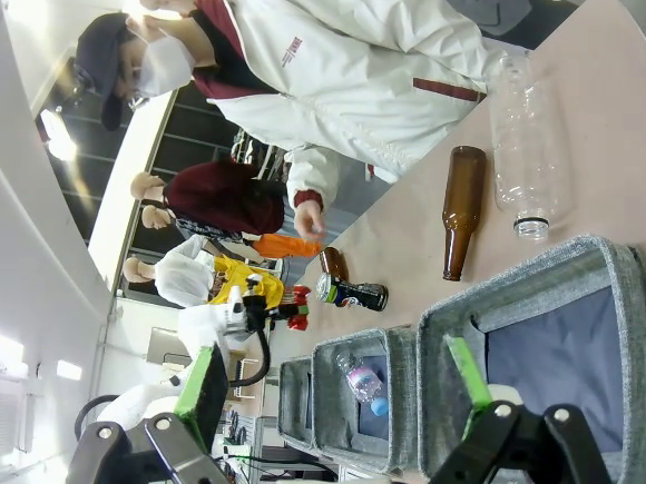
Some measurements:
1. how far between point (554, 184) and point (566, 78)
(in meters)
0.143
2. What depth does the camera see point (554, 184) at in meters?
0.420
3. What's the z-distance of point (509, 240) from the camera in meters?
0.490
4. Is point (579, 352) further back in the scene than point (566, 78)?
no
